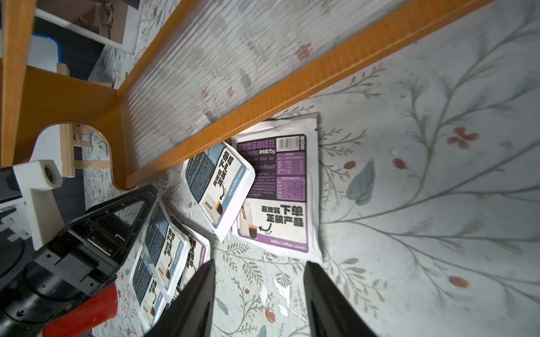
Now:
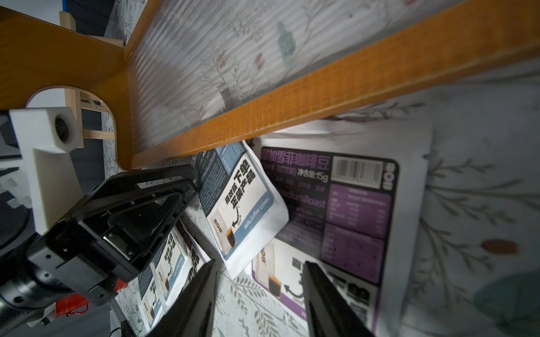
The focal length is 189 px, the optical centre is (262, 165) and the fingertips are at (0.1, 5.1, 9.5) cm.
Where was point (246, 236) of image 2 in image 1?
[231, 203]
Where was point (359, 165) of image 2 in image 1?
[289, 140]
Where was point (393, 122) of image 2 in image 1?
[302, 116]
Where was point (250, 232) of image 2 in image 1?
[233, 199]
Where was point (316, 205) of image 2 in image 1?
[270, 168]
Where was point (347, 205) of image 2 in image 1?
[286, 163]
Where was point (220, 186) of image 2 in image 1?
[209, 176]
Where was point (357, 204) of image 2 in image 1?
[290, 160]
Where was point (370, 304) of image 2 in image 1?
[303, 213]
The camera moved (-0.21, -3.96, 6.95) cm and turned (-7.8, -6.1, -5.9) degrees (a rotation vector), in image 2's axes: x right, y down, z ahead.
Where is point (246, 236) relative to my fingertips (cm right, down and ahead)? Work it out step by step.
Same point in image 1: (231, 203)
Lens distortion: small
Without the rotation = (231, 203) rotated by (7.8, 6.1, 5.9) degrees = (249, 174)
Disparity in y = 174 - 236 = -62 px
Pixels from centre = 174 - 165 = 9 px
Depth = (focal length * move down - pixels from centre * move ahead) / disparity = (189 * (-3.96) - 9 * 6.95) / (-62) = (-748.44 - 62.55) / (-62) = -810.99 / (-62) = 13.1 cm
Right of the camera ~ -1.1 cm
Down from the camera ~ 4.6 cm
Offset = (right, down, depth) - fingertips = (-1.1, 4.6, 13.1) - (0.1, 5.1, 9.5) = (-1.2, -0.5, 3.6) cm
Between the fingers? no
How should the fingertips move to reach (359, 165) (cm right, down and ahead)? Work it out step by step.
Same point in image 1: (289, 140)
Lens distortion: small
Without the rotation = (289, 140) rotated by (7.8, 6.1, 5.9) degrees = (315, 116)
Disparity in y = 116 - 165 = -49 px
Pixels from centre = 116 - 165 = -49 px
Depth = (focal length * move down - pixels from centre * move ahead) / disparity = (189 * (-3.96) - (-49) * 6.95) / (-49) = (-748.44 - (-340.55)) / (-49) = -407.89 / (-49) = 8.3 cm
Right of the camera = (x - centre x) * depth / focal length = (359 - 262) * 8.3 / 189 = 4.3 cm
Down from the camera = (y - centre y) * depth / focal length = (165 - 165) * 8.3 / 189 = 0.0 cm
Offset = (right, down, depth) - fingertips = (4.3, 0.0, 8.3) - (0.1, 5.1, 9.5) = (4.2, -5.1, -1.2) cm
Between the fingers? no
